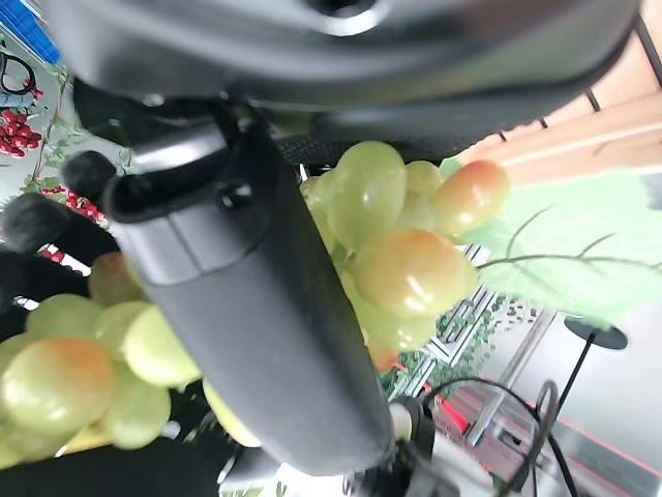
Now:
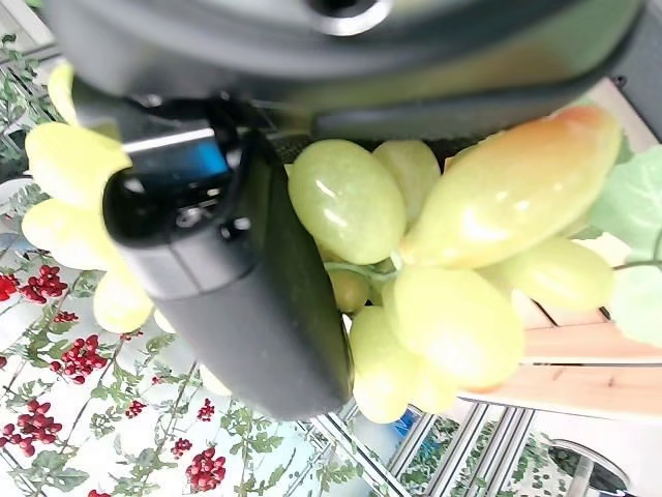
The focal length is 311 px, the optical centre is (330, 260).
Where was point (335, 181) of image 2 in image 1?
moved
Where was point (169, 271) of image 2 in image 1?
moved
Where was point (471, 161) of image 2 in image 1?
moved
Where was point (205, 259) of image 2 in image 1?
moved
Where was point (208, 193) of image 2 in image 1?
moved
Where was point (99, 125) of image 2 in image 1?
moved
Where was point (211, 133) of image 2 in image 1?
moved
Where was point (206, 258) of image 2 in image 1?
moved
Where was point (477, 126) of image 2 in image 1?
on the gripper
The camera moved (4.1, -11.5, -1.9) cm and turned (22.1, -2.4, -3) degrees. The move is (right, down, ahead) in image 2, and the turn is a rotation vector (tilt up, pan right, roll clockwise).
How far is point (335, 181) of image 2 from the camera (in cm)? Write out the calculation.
In image 1: it moved, so can't triangulate
Depth ≈ 6.9 cm
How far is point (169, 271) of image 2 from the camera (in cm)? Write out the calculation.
In image 1: it moved, so can't triangulate
Depth ≈ 5.4 cm
